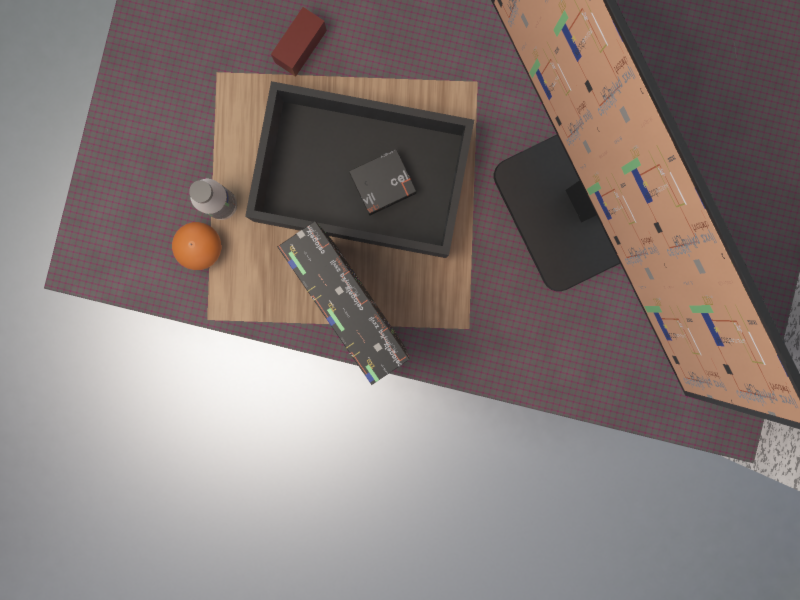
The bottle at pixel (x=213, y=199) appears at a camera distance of 3.9 ft.
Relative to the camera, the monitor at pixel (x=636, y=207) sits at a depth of 3.3 ft.
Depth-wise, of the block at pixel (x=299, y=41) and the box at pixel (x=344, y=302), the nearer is the box.
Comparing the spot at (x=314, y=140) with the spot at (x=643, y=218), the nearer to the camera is the spot at (x=643, y=218).
